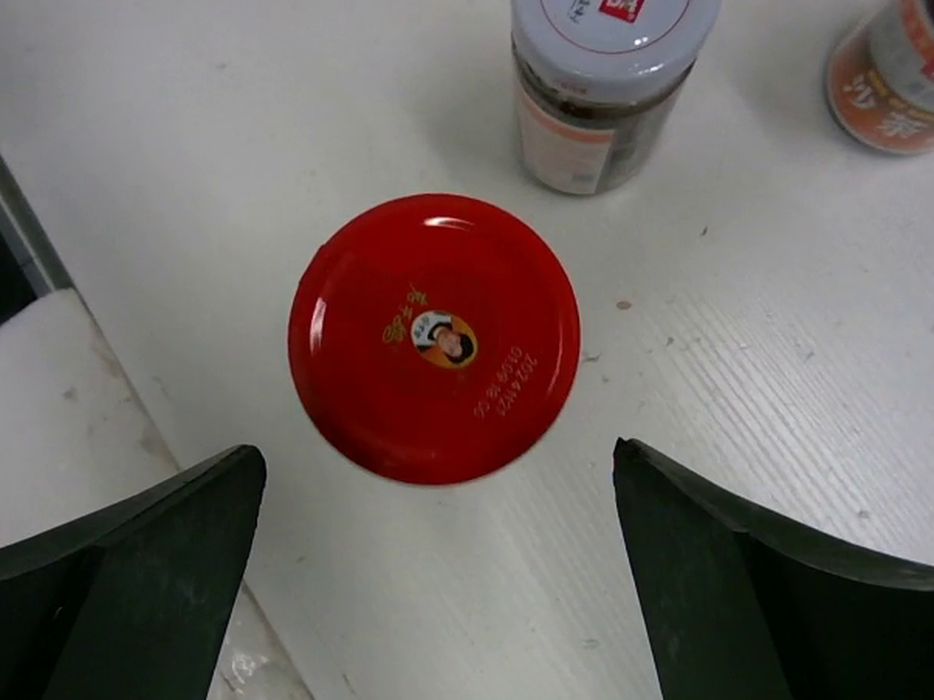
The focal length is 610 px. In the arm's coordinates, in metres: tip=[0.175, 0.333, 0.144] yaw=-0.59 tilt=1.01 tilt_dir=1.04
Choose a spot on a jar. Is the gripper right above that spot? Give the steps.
Jar: at (604, 65)
Where the gripper would land: (437, 455)
Offset right in the picture ≈ 0.048 m
Offset up in the picture ≈ 0.112 m
Picture right, in the arm's axes = (cos(yaw), sin(yaw)) = (cos(-0.59), sin(-0.59)) = (0.831, -0.556)
Picture up, in the arm's axes = (-sin(yaw), cos(yaw)) = (0.556, 0.831)
Move = offset right × picture right + offset up × picture up = 0.048 × (0.831, -0.556) + 0.112 × (0.556, 0.831) = (0.102, 0.066) m
Goal = tip + move = (0.175, 0.333) + (0.102, 0.066) = (0.277, 0.399) m
Distance to move = √(0.102² + 0.066²) = 0.121 m
Lined up (within 0.02 m)? 0.121 ≥ 0.02, so no
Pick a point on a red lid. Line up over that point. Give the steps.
Red lid: at (432, 339)
Where the gripper would land: (437, 455)
Offset right in the picture ≈ 0.002 m
Offset up in the picture ≈ 0.024 m
Picture right, in the arm's axes = (cos(yaw), sin(yaw)) = (cos(-0.59), sin(-0.59)) = (0.831, -0.556)
Picture up, in the arm's axes = (-sin(yaw), cos(yaw)) = (0.556, 0.831)
Move = offset right × picture right + offset up × picture up = 0.002 × (0.831, -0.556) + 0.024 × (0.556, 0.831) = (0.015, 0.019) m
Goal = tip + move = (0.175, 0.333) + (0.015, 0.019) = (0.190, 0.352) m
Distance to move = √(0.015² + 0.019²) = 0.024 m
Already lined up (within 0.02 m)? 0.024 ≥ 0.02, so no
